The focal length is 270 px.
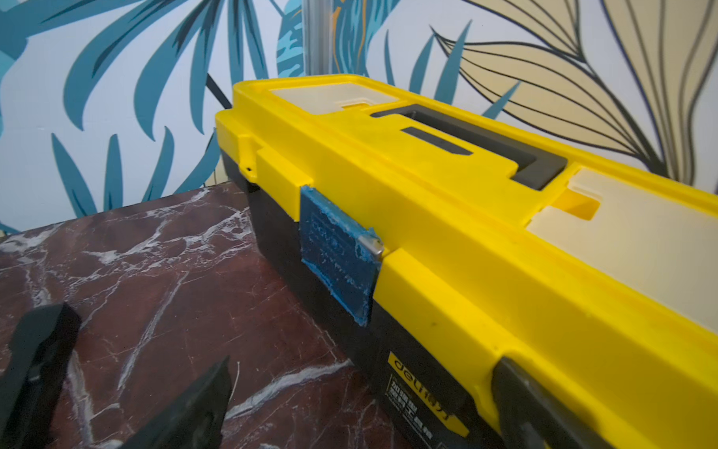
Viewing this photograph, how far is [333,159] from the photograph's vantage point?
5.14 inches

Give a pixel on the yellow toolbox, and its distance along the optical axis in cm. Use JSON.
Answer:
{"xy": [438, 234], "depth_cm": 9.7}

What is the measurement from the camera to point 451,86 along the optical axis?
0.280 m

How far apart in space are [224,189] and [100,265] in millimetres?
178

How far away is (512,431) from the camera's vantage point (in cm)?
7.8

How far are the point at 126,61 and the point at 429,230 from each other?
1.400ft

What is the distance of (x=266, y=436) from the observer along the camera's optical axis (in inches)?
7.68

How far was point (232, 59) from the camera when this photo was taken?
387 mm

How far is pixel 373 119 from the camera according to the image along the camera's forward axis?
0.545 ft

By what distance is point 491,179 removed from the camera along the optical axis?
4.85 inches

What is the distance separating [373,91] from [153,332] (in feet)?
0.923

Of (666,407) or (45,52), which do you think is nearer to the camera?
(666,407)

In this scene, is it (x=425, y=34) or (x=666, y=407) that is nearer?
(x=666, y=407)

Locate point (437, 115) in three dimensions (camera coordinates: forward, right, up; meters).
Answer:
(0.190, 0.057, 0.073)

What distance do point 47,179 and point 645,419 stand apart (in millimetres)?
537

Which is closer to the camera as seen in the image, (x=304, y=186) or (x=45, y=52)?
(x=304, y=186)

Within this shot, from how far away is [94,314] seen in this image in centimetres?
25.2

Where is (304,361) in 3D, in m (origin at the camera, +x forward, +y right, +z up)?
(0.237, -0.048, -0.113)
